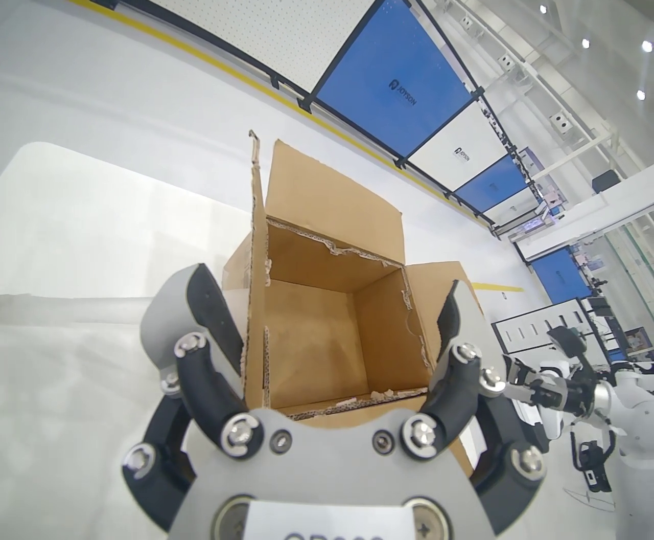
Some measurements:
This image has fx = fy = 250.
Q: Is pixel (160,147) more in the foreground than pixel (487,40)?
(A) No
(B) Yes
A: (B) Yes
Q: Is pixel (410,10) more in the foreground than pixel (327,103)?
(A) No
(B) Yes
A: (B) Yes
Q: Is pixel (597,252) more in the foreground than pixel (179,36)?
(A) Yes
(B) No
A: (B) No
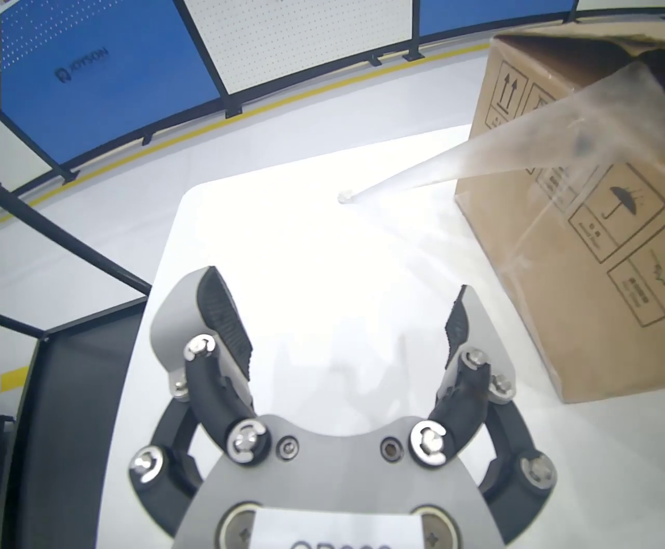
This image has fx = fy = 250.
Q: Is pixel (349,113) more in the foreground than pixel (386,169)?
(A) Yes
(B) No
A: (B) No
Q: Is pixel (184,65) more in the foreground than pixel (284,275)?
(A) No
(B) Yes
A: (A) No
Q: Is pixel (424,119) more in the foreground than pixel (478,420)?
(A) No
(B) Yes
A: (A) No
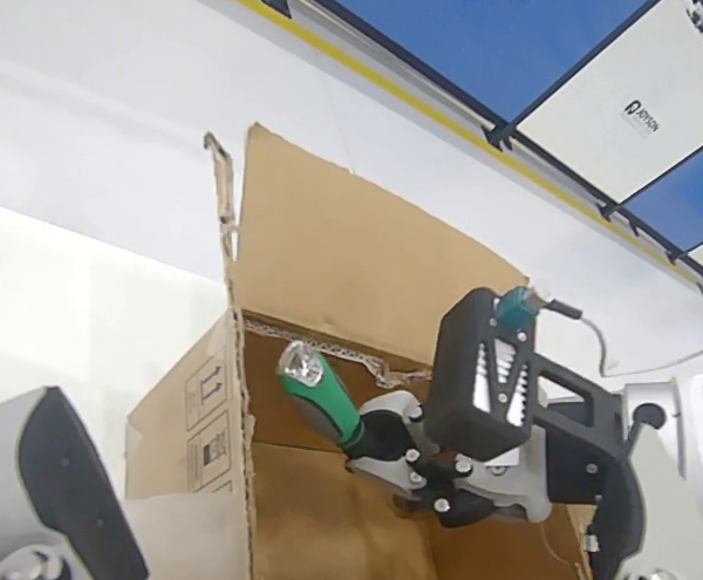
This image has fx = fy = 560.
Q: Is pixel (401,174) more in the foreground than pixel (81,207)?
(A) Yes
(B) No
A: (B) No
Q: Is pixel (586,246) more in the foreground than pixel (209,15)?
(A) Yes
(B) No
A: (B) No
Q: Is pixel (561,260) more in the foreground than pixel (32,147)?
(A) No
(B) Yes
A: (A) No
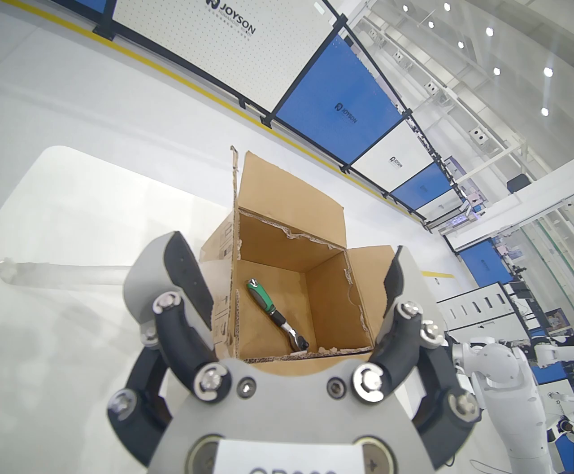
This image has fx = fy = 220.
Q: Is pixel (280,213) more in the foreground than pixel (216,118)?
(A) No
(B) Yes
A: (B) Yes
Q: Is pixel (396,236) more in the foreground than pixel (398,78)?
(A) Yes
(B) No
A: (A) Yes
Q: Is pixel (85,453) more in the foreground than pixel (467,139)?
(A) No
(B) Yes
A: (B) Yes
